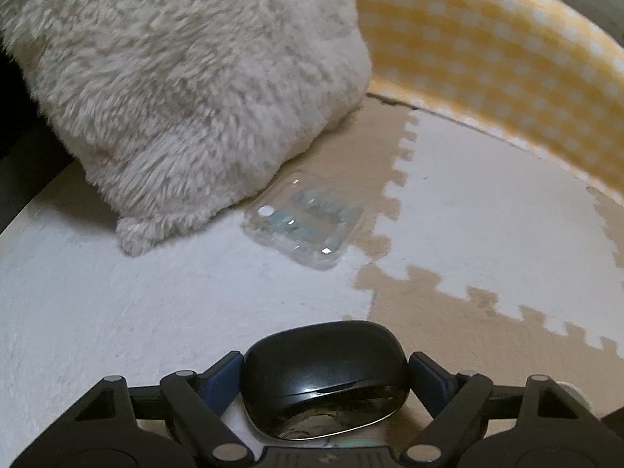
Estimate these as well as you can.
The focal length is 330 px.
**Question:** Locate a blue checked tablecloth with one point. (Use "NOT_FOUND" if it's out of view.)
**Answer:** NOT_FOUND

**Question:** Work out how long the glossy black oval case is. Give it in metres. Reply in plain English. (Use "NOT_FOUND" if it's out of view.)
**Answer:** Somewhere around 0.07 m.

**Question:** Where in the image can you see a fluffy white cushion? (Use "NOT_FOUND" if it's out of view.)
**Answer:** [183, 87]

